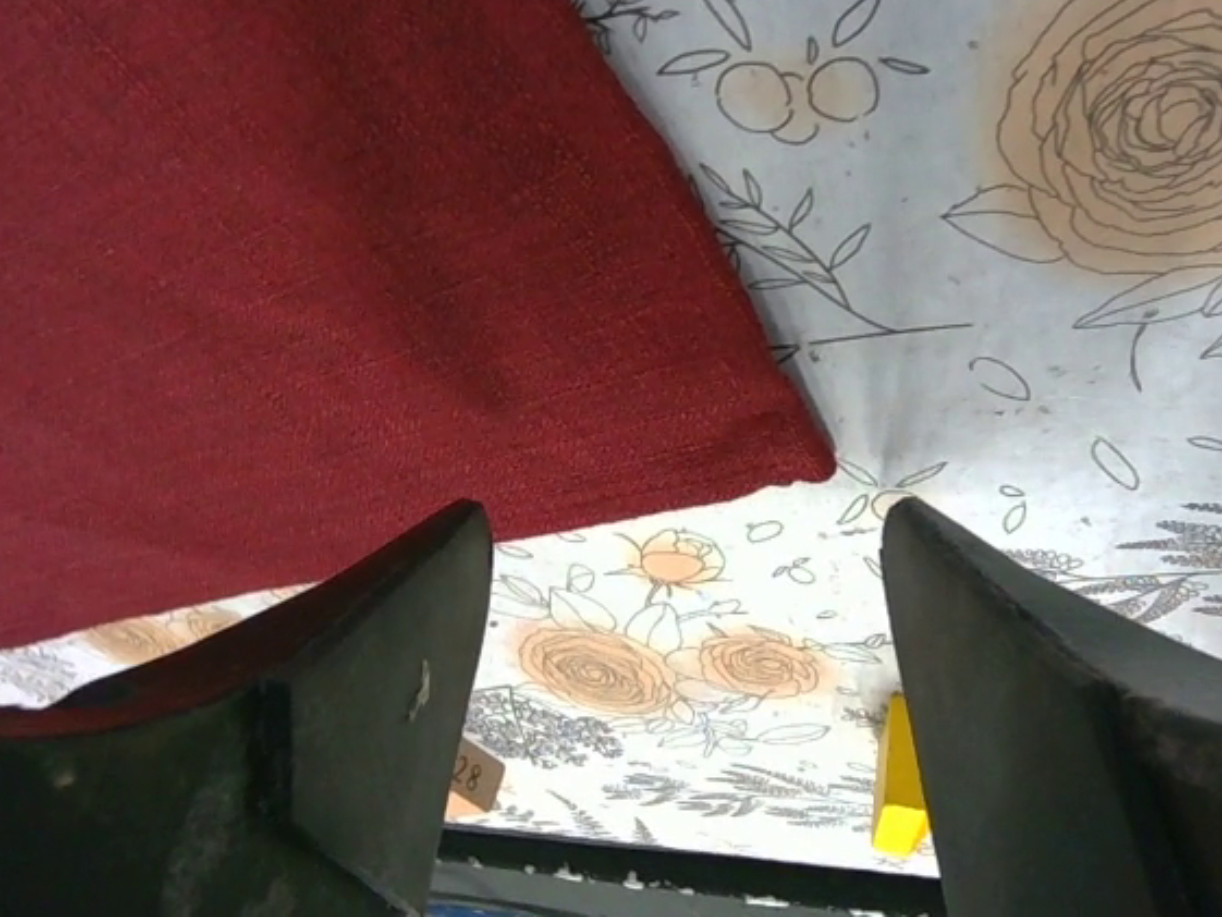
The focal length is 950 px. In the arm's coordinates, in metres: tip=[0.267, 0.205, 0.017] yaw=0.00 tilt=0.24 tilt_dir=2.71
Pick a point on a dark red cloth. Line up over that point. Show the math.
Dark red cloth: at (242, 273)
Where the gripper would land: (703, 457)
Offset right in the picture ≈ -0.076 m
Offset up in the picture ≈ 0.027 m
Picture right, in the arm's axes = (cos(yaw), sin(yaw)) = (cos(0.00), sin(0.00)) = (1.000, 0.000)
Picture up, in the arm's axes = (-sin(yaw), cos(yaw)) = (0.000, 1.000)
Move = offset right · picture right + offset up · picture up = -0.076 · (1.000, 0.000) + 0.027 · (0.000, 1.000) = (-0.076, 0.027) m
New position = tip + move = (0.267, 0.205) + (-0.076, 0.027) = (0.191, 0.232) m
Length of the move = √((-0.076)² + 0.027²) = 0.081 m
Lined up to begin with (within 0.02 m)? 0.081 ≥ 0.02, so no
